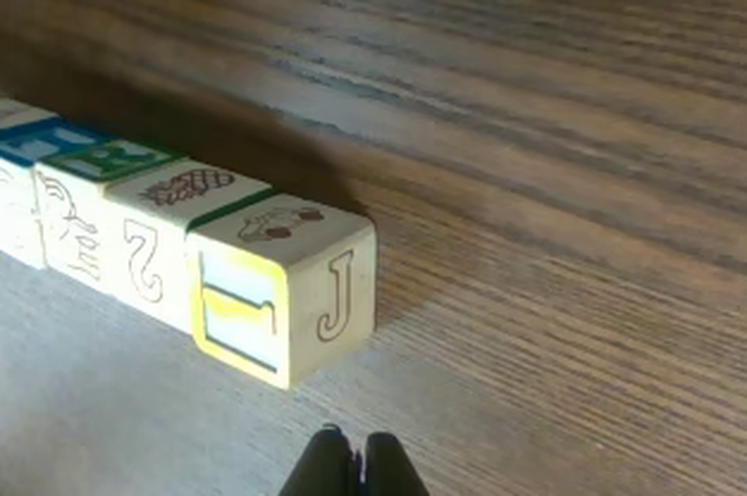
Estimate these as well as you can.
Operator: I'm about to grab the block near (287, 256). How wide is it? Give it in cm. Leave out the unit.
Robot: 4.0
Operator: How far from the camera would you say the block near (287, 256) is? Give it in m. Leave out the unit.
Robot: 0.156
